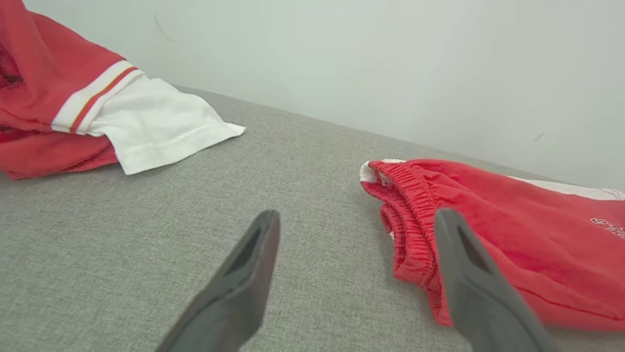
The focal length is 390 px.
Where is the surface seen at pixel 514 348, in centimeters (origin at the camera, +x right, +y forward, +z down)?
(3.6, 6.2, 3.0)

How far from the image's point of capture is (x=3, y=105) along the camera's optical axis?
26.8cm

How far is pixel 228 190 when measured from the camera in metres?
0.292

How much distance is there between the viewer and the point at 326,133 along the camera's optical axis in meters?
0.419

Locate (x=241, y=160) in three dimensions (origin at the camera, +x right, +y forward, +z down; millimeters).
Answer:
(-58, 334, -13)

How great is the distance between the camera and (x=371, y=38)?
0.564 meters

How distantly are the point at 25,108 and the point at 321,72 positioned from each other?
403 mm

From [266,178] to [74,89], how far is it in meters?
0.146

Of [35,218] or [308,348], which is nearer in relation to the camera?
[308,348]

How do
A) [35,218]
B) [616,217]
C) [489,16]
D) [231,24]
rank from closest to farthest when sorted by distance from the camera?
[35,218], [616,217], [489,16], [231,24]

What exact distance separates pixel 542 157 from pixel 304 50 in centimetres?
40.6

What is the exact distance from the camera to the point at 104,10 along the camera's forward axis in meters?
0.620

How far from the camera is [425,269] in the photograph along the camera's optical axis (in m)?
0.208

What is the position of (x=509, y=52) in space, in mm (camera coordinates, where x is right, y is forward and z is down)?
(278, 534, -176)

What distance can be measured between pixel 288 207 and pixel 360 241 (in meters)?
0.059

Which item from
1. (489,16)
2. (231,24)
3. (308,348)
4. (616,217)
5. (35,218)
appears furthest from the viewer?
(231,24)

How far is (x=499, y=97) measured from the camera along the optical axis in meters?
0.562

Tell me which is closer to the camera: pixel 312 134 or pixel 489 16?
pixel 312 134

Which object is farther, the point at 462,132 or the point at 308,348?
the point at 462,132

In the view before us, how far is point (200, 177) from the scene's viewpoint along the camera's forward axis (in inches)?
11.90

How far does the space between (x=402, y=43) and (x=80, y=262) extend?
19.11 inches

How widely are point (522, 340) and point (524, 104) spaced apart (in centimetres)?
58.6

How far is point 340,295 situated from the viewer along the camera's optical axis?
0.220m
